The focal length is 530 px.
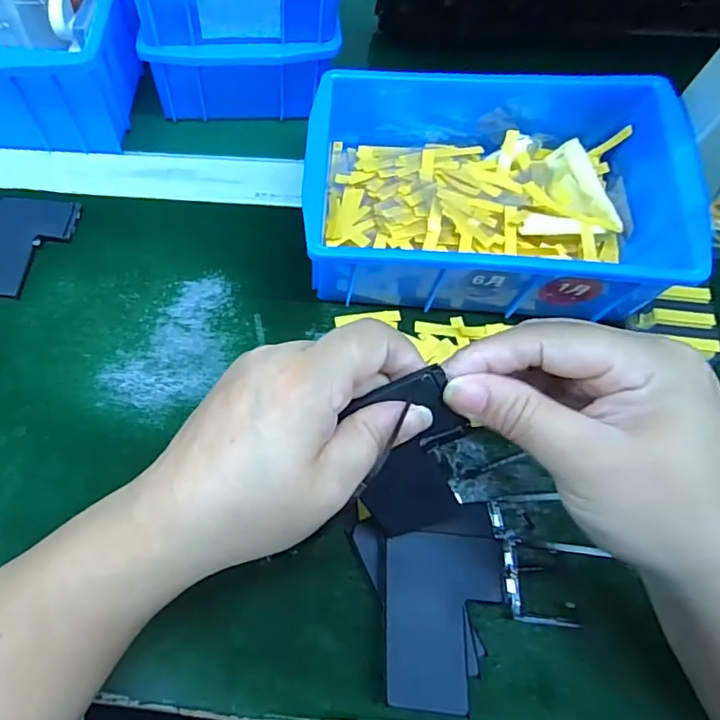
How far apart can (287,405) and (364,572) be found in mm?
135

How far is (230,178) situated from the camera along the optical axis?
36.4 centimetres

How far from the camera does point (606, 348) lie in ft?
0.65

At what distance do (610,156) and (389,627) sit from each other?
1.024ft

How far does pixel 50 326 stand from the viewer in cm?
30.1

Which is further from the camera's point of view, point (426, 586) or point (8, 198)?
point (8, 198)

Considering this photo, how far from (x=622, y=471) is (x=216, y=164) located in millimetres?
313

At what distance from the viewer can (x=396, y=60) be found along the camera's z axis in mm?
503

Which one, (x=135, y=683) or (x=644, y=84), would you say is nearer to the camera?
(x=135, y=683)

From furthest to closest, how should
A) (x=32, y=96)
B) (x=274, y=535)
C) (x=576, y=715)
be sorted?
1. (x=32, y=96)
2. (x=576, y=715)
3. (x=274, y=535)

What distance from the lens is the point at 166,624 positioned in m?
0.25

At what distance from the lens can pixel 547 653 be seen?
0.896 ft

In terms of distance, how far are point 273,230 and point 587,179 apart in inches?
7.44

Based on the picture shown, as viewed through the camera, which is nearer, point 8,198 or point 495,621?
point 495,621

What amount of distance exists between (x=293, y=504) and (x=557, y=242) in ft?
0.84

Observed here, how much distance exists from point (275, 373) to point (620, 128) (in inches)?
11.70

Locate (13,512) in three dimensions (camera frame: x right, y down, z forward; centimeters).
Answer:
(-18.8, 8.3, 25.5)

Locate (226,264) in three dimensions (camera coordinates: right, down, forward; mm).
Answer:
(-89, -62, 335)

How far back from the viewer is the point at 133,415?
288 millimetres

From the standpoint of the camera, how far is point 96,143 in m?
0.35

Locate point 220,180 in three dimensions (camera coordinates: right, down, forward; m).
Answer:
(-0.101, -0.126, 0.362)

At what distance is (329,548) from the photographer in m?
0.27

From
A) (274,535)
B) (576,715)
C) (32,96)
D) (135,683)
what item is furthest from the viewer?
(32,96)
